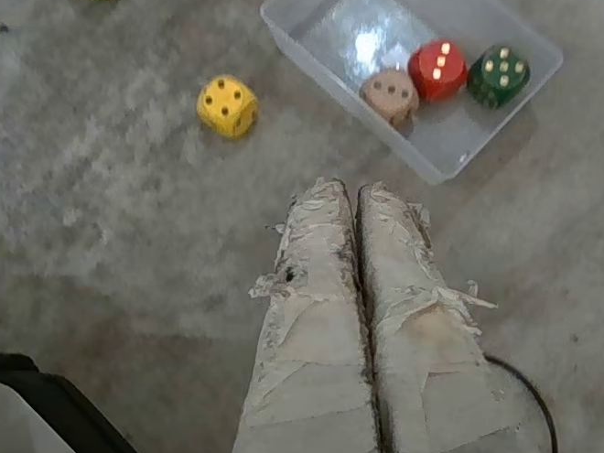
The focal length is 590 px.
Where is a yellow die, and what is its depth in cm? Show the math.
Position in the image: (228, 103)
Opposite edges: (203, 88), (252, 124)
Size in pixels = √((252 - 203)² + (124 - 88)²) = 61 px
Actual size ≈ 6.3 cm
Depth = focal length · actual size / size in pixels = 590 · 6.3 / 61 = 60.9 cm
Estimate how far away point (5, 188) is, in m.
0.670
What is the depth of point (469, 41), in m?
0.659
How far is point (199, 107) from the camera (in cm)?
63.0
